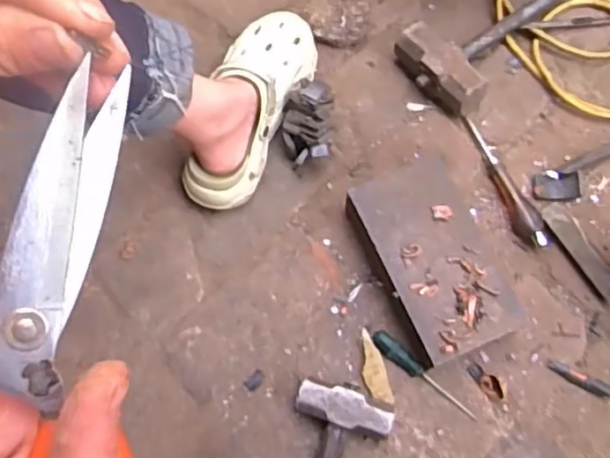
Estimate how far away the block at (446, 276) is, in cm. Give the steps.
Opposite edges: (386, 174), (477, 348)
Real size across the line of sight ~ 22.6 cm
Size in pixels = sqrt((477 - 386)**2 + (348 - 174)**2) = 196 px
Focal length ~ 650 px
Depth = focal length * real size / size in pixels = 650 * 22.6 / 196 = 74.9 cm
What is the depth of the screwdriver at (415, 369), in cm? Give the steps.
Opposite edges: (372, 334), (475, 417)
Real size across the line of sight ~ 15.0 cm
Size in pixels = sqrt((475 - 372)**2 + (417 - 334)**2) = 132 px
Depth = focal length * real size / size in pixels = 650 * 15.0 / 132 = 73.9 cm
